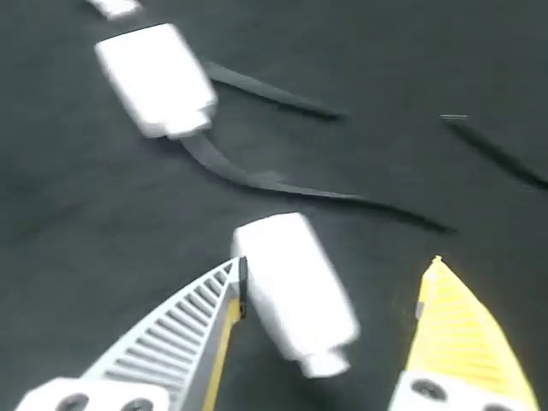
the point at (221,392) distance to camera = 142 mm
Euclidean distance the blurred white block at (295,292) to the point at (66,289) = 89 mm
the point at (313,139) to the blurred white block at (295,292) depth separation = 63 mm
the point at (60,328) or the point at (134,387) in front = the point at (134,387)
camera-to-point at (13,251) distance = 153 mm
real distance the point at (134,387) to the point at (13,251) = 111 mm
